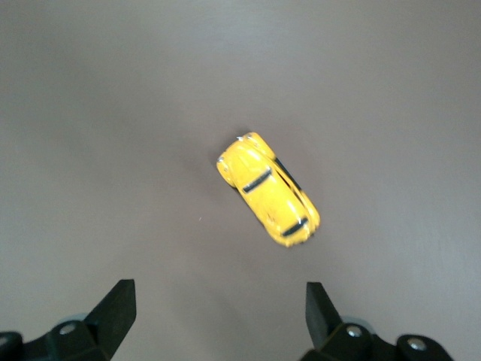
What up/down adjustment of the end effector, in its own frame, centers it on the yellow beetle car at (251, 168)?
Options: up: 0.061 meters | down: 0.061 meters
up: 0.061 meters
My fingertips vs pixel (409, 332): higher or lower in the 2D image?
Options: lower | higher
higher
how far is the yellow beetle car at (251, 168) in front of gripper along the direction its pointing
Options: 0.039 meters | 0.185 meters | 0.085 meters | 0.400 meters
0.085 meters
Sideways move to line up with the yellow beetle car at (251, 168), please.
Right: 0.019 meters.
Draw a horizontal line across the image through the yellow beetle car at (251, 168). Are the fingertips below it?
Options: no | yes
yes
